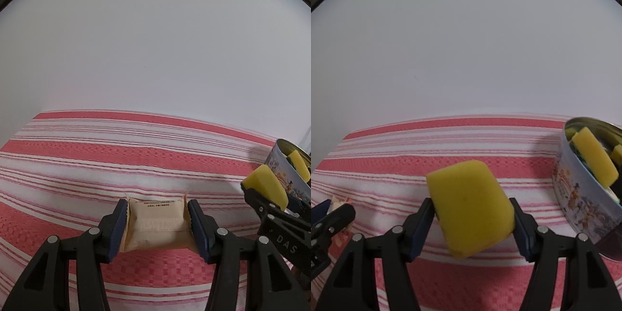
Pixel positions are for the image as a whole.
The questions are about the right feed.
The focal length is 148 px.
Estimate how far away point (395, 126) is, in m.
0.402
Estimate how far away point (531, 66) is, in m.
0.302
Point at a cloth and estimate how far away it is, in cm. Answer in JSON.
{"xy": [426, 148], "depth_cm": 28.5}
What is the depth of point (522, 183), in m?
0.194
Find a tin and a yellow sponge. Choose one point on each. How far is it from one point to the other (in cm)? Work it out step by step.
Tin: at (581, 203), depth ~ 11.0 cm
Yellow sponge: at (471, 210), depth ~ 9.4 cm
Difference in the image plane ~ 10.9 cm
Depth difference = 11.0 - 9.4 = 1.6 cm
Straight-line distance = sqrt(difference in the image plane**2 + depth difference**2) = sqrt(10.9**2 + 1.6**2) = 11.0 cm
